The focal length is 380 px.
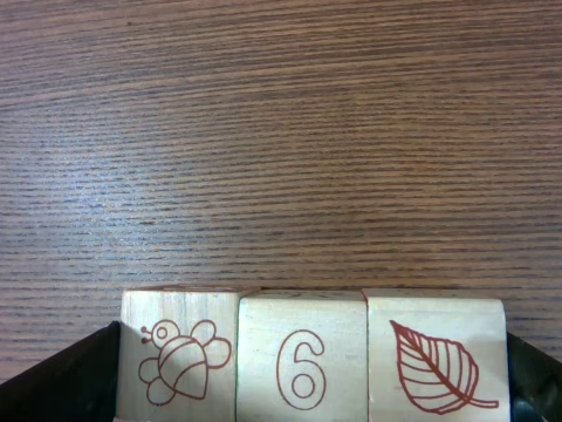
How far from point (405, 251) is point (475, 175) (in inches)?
1.30

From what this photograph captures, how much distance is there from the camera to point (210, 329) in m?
0.084

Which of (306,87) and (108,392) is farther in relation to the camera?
(306,87)

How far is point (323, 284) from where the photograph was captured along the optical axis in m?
0.119

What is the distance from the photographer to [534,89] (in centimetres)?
11.7

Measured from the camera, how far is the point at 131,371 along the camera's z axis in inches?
3.38

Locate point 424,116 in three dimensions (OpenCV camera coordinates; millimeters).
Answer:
(47, -31, 121)

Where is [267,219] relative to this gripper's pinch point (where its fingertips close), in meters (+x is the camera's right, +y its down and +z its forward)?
(-0.010, -0.032, 0.030)

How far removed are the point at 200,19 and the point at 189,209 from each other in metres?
0.069

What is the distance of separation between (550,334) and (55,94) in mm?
184

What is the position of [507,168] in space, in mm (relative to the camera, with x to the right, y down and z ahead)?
(72, -14, 115)

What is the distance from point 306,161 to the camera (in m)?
0.125

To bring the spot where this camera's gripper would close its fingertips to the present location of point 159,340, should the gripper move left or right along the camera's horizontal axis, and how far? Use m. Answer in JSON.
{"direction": "left", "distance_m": 0.033}

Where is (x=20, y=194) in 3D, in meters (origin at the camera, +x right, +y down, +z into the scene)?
(-0.092, -0.006, 0.140)

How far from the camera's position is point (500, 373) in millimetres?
75

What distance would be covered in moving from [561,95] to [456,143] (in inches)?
1.47

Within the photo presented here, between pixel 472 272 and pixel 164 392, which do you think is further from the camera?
pixel 472 272

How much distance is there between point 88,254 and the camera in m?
0.132

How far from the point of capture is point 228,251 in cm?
12.5

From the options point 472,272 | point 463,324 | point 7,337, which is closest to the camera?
point 463,324

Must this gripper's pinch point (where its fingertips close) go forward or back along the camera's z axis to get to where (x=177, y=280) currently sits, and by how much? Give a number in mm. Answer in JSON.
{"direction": "forward", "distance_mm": 31}

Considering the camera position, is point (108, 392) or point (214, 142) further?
point (214, 142)

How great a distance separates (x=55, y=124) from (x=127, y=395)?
0.103 metres

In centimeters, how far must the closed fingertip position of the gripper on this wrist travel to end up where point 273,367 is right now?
1.6

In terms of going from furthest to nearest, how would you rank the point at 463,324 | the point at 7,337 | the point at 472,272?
the point at 7,337 > the point at 472,272 > the point at 463,324

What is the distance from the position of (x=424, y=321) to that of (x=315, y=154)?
6.5 centimetres

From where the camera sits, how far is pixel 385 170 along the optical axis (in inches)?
4.76
